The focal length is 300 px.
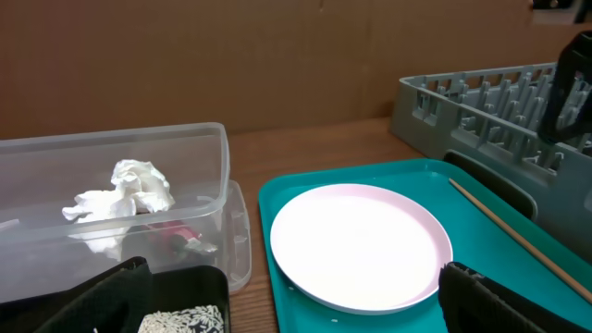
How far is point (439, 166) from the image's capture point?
459 mm

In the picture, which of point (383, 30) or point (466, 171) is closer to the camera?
point (466, 171)

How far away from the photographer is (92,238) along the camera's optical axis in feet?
0.709

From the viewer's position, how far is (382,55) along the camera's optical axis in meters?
0.608

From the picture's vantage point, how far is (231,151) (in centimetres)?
54.5

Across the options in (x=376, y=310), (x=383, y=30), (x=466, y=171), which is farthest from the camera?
(x=383, y=30)

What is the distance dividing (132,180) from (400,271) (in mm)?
286

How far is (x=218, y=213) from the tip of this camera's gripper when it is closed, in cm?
15.0

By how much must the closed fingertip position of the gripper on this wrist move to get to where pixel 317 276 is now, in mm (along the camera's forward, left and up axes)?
(198, -21, -72)

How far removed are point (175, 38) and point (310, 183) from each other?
13.33 inches

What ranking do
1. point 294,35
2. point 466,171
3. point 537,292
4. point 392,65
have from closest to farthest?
point 537,292 → point 466,171 → point 294,35 → point 392,65

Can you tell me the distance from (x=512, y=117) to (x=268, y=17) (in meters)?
0.508

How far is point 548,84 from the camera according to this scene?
664 mm

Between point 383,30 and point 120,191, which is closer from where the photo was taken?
point 120,191

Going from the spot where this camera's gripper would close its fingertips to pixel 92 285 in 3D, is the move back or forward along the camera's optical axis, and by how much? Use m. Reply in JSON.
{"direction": "back", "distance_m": 0.024}

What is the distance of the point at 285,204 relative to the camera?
40.0 cm

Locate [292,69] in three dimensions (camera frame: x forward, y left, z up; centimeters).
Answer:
(57.7, 0.9, 18.8)

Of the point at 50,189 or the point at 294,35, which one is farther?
the point at 294,35

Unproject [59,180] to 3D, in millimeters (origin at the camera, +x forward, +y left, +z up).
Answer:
(370, 296, -16)

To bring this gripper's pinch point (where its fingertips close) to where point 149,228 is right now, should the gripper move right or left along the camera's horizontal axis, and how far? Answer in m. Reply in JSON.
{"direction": "left", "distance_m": 0.109}

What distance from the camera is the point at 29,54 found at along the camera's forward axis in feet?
1.560

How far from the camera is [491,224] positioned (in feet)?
1.176

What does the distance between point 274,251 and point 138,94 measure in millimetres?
413

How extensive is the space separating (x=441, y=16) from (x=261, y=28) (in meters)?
0.365

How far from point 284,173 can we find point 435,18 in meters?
0.445

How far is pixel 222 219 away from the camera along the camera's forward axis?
243 mm

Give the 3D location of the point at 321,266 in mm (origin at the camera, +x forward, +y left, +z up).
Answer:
(304, -24, -100)
